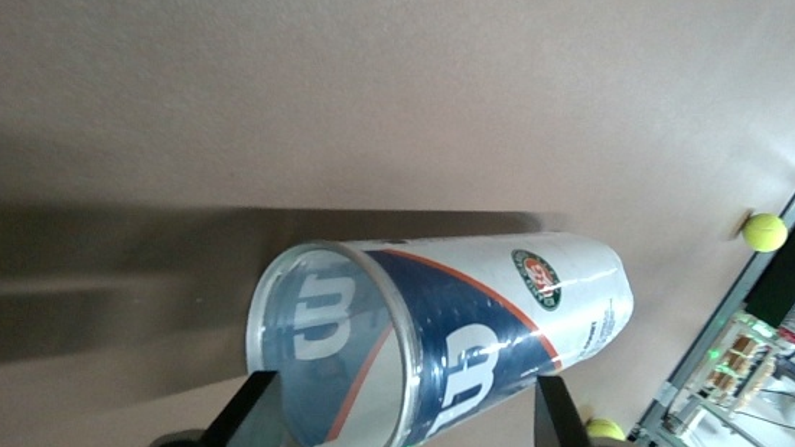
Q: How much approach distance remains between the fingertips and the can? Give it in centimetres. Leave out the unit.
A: 0.5
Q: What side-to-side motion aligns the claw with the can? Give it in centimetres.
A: 1.1 right
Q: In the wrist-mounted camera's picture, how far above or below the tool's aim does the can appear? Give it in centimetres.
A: 2.7 up
